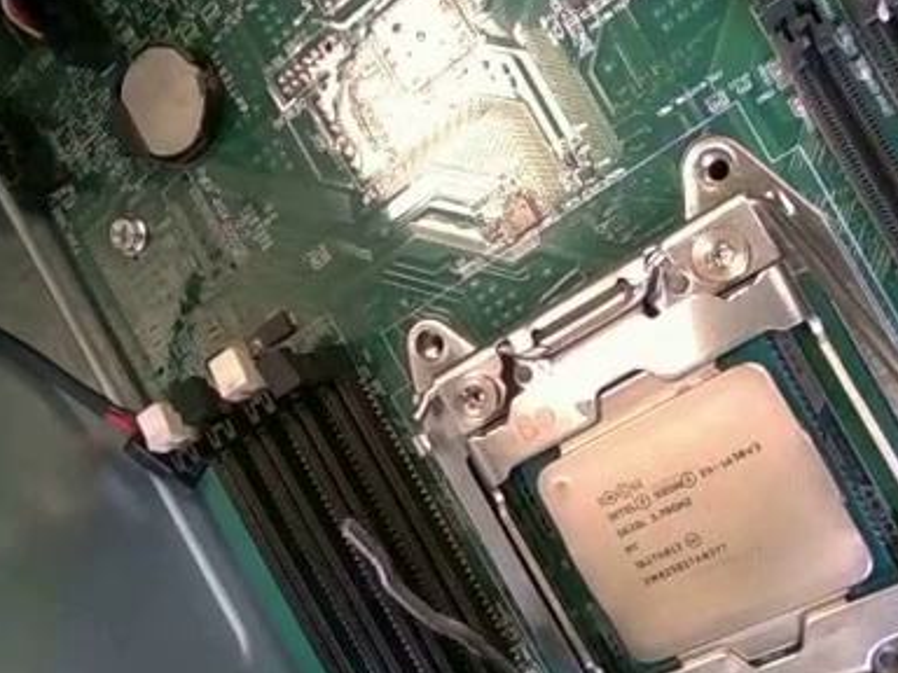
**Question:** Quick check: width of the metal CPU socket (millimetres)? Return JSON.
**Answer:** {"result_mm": 41}

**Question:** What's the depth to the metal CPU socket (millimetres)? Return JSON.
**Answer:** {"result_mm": 142}

